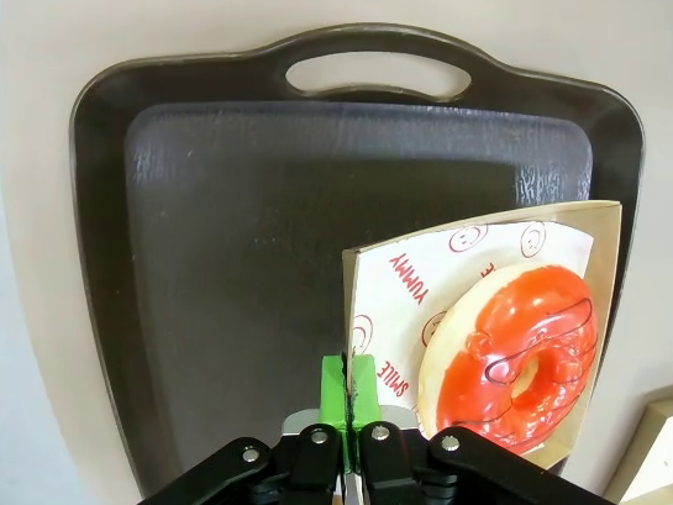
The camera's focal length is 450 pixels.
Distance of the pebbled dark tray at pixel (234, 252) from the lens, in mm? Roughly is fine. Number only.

226

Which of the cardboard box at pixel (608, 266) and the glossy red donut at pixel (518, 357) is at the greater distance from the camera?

cardboard box

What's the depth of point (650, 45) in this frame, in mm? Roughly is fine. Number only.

202

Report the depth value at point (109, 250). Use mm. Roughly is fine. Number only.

211

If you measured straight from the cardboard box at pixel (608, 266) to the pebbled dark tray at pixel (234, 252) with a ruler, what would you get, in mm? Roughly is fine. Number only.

184

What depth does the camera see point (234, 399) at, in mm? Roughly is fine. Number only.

253

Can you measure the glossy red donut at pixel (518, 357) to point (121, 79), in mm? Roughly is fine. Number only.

208

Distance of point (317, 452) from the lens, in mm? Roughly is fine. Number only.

98

